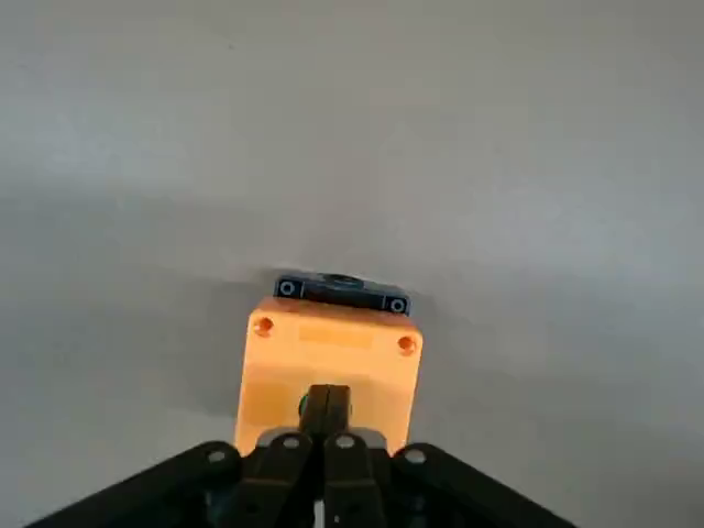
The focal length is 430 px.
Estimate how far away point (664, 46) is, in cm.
24.2
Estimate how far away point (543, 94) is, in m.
0.241
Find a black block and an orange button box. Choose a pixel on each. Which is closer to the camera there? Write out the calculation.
Black block: pixel (340, 293), depth: about 21.7 cm
Orange button box: pixel (331, 367), depth: about 17.0 cm
Comparison: 17.0 < 21.7
Closer: orange button box
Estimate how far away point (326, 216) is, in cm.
24.2
